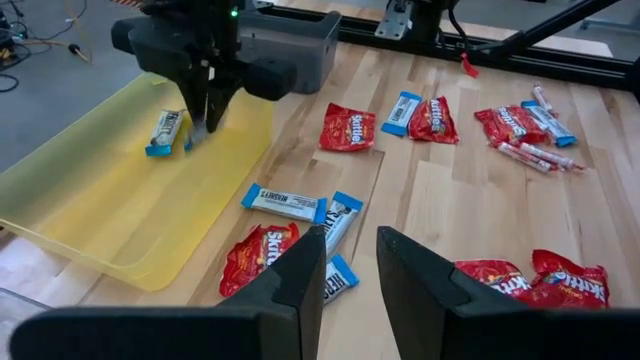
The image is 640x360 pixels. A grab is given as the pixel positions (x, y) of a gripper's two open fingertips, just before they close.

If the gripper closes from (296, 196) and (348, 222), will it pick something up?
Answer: No

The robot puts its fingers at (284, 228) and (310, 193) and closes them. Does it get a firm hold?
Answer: Yes

